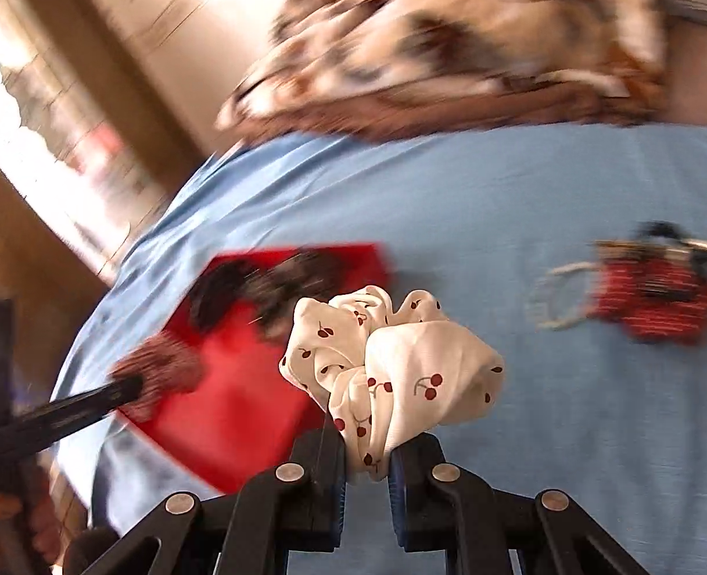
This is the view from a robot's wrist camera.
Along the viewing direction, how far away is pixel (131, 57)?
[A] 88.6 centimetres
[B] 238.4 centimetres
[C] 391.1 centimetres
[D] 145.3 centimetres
[A] 88.6 centimetres
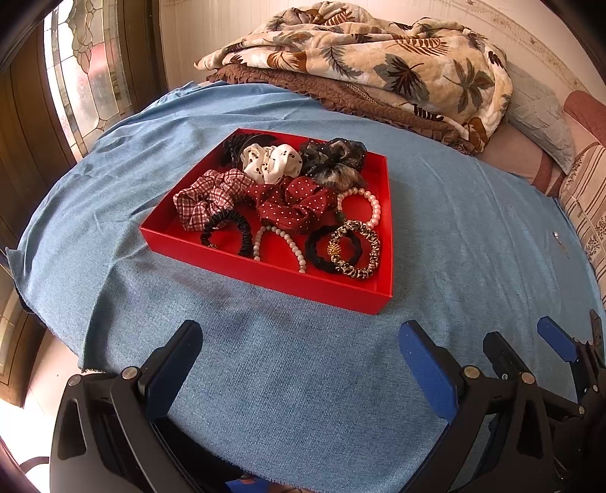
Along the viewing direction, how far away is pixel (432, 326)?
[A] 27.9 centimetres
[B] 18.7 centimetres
[B] 18.7 centimetres
